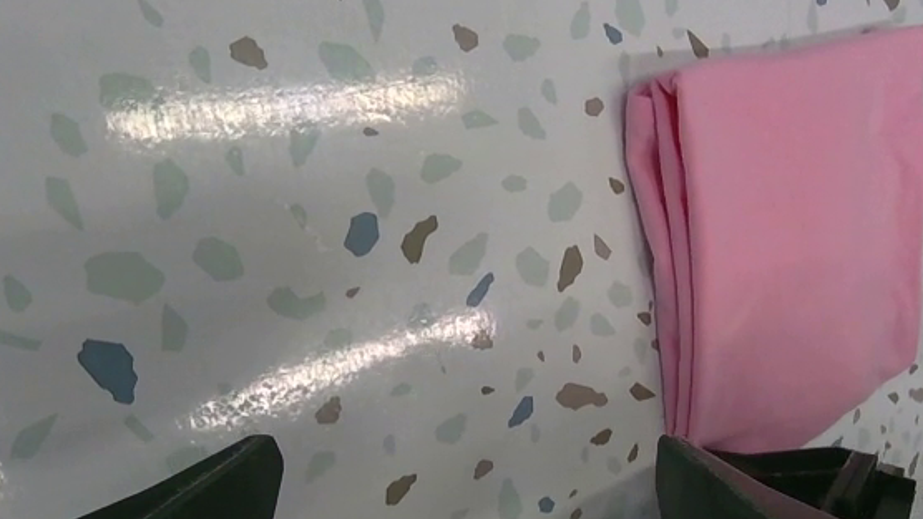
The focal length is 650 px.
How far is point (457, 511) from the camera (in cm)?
27.0
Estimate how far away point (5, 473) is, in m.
0.180
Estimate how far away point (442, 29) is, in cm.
22.9
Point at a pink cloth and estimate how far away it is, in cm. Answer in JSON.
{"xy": [779, 168], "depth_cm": 31.3}
